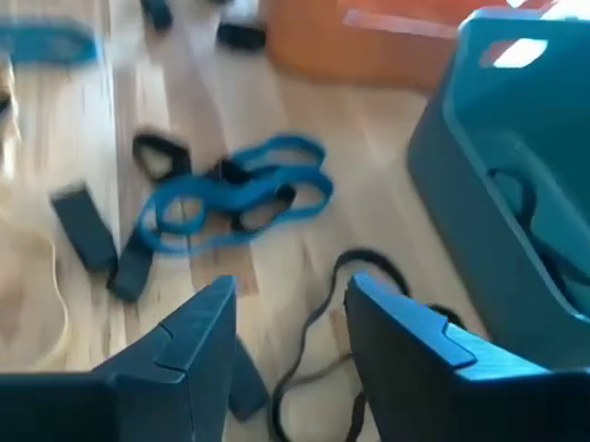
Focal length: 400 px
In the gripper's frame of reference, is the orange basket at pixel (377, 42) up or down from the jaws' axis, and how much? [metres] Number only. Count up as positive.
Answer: 0.082
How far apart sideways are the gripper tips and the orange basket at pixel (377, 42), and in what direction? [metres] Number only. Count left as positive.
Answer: -0.098
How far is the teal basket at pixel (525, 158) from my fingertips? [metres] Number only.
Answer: 0.389
